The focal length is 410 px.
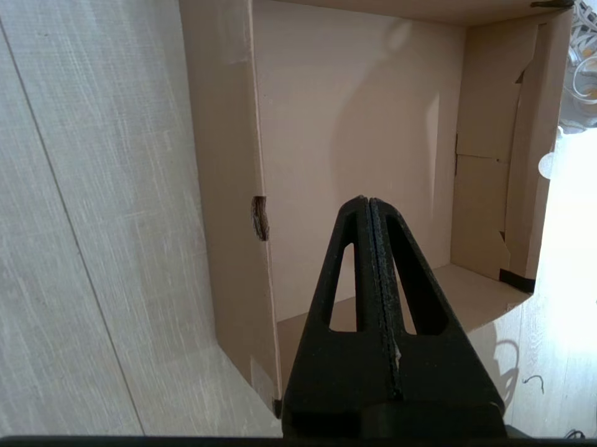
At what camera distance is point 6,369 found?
0.992 feet

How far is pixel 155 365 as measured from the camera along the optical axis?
0.35 metres

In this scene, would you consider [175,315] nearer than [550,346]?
Yes

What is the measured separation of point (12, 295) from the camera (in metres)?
0.29

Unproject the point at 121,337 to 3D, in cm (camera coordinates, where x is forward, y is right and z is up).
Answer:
(33.7, -14.2, -9.2)

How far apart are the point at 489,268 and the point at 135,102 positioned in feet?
1.30

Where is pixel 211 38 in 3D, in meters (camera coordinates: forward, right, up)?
(0.258, -0.054, 0.116)

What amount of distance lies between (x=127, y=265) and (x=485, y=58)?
1.304 feet

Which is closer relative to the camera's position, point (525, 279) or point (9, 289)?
point (9, 289)

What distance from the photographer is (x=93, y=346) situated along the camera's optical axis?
0.33 metres

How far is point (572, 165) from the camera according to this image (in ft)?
1.94

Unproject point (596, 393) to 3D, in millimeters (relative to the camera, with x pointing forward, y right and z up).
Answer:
(880, 699, -402)

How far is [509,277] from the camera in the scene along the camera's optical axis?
430mm

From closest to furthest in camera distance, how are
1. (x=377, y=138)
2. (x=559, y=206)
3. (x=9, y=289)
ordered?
(x=9, y=289) < (x=377, y=138) < (x=559, y=206)

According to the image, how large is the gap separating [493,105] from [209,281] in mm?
337

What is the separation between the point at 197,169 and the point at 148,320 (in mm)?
132

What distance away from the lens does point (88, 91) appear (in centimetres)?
29.0

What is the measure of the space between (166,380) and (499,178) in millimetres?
387

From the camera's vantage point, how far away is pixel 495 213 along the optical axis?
432mm

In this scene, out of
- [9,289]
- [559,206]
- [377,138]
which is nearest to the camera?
[9,289]

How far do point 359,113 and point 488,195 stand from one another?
0.584 ft

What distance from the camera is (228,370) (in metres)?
0.39

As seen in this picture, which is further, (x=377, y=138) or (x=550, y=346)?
(x=550, y=346)
